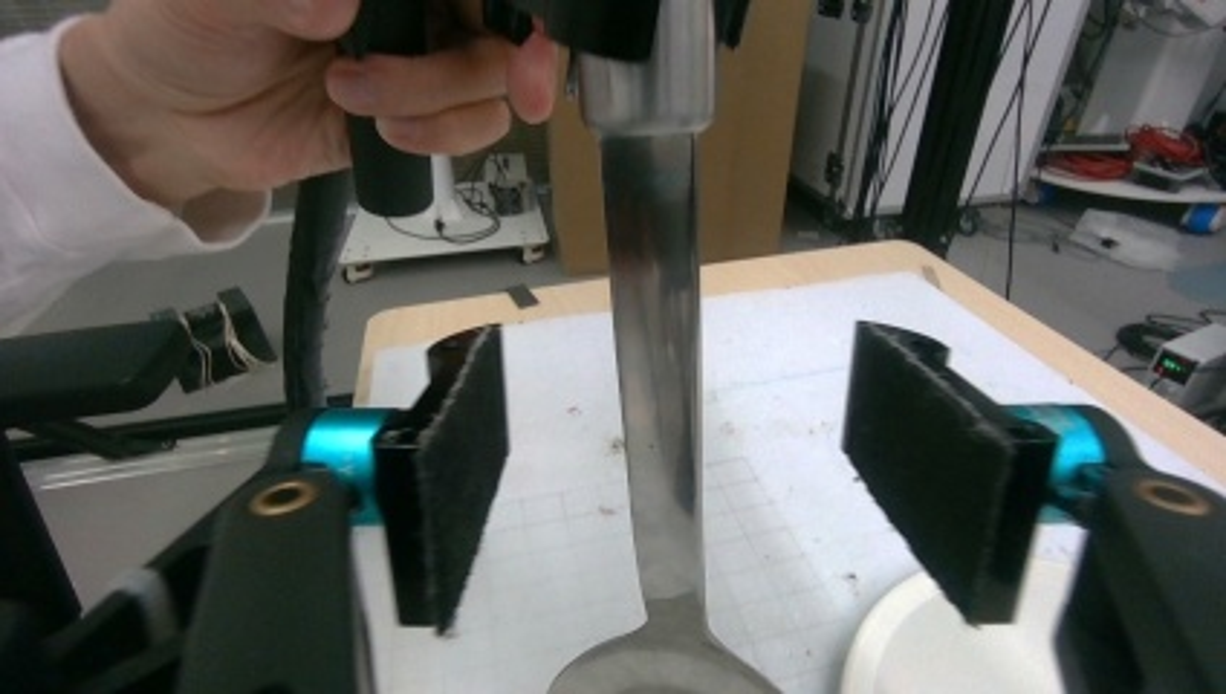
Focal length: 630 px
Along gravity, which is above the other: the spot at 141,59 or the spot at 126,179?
Of the spot at 141,59 and the spot at 126,179, the spot at 141,59 is higher.

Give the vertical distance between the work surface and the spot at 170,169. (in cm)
Measured up from the work surface, the spot at 170,169 is at 22.2 cm.

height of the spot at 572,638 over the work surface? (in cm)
Measured up from the work surface, the spot at 572,638 is at 0.0 cm.

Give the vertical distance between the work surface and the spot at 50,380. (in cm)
The spot at 50,380 is 7.2 cm above the work surface.

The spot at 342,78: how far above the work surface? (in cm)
Measured up from the work surface, the spot at 342,78 is at 25.0 cm.

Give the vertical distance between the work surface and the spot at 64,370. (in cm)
Relative to the work surface, the height of the spot at 64,370 is 7.4 cm.

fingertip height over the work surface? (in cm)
To bring its tips level with the work surface, the hand must descend 20.9 cm.

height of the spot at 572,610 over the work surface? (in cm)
The spot at 572,610 is 0.0 cm above the work surface.

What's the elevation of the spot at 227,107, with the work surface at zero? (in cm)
The spot at 227,107 is 24.2 cm above the work surface.

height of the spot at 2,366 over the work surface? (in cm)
The spot at 2,366 is 7.5 cm above the work surface.

